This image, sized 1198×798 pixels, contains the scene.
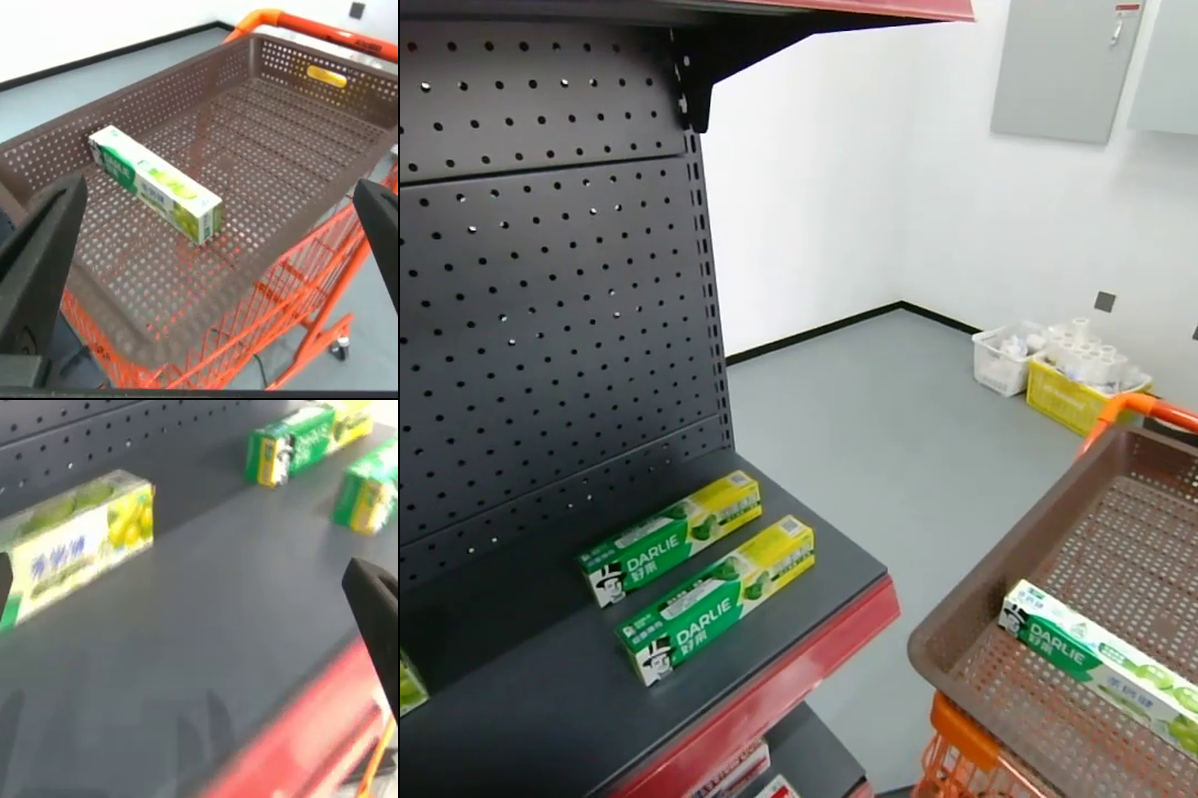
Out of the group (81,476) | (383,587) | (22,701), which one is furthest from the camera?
(81,476)

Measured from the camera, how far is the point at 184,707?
23.4 cm

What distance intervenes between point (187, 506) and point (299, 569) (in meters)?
0.114

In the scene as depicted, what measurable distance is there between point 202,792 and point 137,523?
18.8 cm

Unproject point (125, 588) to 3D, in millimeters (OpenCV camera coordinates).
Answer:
(-52, -8, 296)

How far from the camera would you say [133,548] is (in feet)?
1.045

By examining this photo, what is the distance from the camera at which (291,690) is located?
0.248 m

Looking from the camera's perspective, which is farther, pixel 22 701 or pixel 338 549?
pixel 338 549

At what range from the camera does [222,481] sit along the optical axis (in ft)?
1.353

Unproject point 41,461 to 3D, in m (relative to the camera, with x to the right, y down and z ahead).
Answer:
(-0.148, -0.129, 0.382)

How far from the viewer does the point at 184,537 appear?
343 millimetres

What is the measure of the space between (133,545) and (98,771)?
0.553 feet

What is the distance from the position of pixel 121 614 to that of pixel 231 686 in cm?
8.5

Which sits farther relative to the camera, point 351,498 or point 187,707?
point 351,498

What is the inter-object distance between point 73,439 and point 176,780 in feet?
1.074

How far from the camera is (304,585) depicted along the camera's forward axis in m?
0.312

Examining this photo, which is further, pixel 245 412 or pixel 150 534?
pixel 245 412

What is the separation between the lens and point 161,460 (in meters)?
0.436

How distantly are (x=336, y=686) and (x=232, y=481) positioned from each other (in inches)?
9.02

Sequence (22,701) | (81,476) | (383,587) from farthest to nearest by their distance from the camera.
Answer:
1. (81,476)
2. (22,701)
3. (383,587)

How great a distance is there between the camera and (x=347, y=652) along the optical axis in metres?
0.273

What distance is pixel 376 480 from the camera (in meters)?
0.344

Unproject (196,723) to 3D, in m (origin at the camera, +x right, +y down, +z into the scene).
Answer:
(-0.002, 0.065, 0.227)
